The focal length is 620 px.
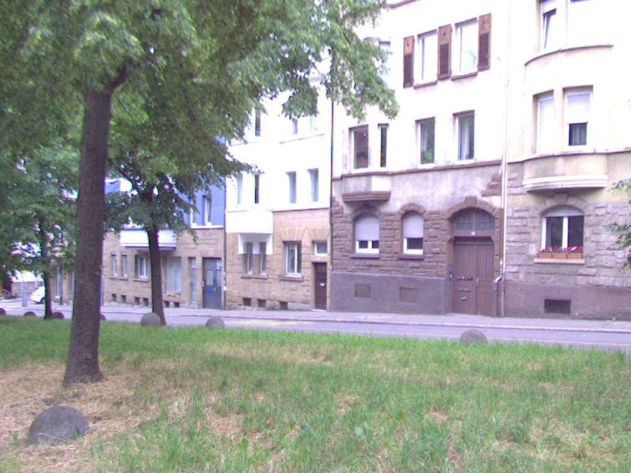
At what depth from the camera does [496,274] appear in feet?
67.4

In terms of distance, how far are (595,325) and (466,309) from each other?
5.40 m

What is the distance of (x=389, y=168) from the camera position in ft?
80.8

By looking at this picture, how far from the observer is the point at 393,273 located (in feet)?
79.7

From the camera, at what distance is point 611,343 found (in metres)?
13.2

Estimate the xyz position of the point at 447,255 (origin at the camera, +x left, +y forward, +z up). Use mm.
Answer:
(-4816, 22214, -674)

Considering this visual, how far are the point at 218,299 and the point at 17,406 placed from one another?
2705cm

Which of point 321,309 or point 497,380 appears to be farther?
point 321,309

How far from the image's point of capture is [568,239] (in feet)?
61.9

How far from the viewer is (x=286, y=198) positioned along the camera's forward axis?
3010cm

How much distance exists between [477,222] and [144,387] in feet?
52.4

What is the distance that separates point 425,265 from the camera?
75.6 ft

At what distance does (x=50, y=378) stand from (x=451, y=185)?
51.7 ft

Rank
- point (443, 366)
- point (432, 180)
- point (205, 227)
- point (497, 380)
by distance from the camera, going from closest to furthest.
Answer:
point (497, 380) → point (443, 366) → point (432, 180) → point (205, 227)

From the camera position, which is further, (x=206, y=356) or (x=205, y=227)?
(x=205, y=227)

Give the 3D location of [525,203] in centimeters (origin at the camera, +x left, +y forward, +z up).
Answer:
(-692, 1980, 108)

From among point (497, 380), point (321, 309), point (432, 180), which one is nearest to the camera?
point (497, 380)

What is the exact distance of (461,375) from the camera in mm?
7243

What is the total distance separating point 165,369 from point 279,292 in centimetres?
2060

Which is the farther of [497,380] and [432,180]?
[432,180]

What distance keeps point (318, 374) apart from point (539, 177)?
13291 mm

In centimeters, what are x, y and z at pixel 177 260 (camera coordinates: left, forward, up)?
(795, 3793, -138)

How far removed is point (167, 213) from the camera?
17.4 metres
